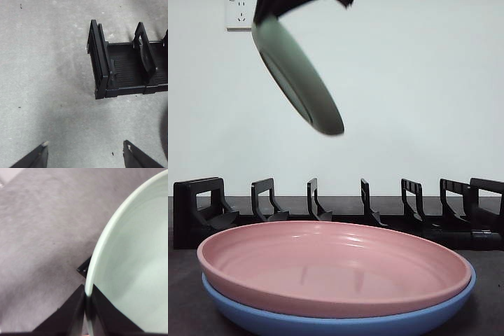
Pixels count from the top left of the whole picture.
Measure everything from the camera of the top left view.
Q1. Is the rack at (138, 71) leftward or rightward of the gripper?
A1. right

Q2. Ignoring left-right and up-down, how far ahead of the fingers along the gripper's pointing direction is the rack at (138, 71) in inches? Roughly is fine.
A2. 11

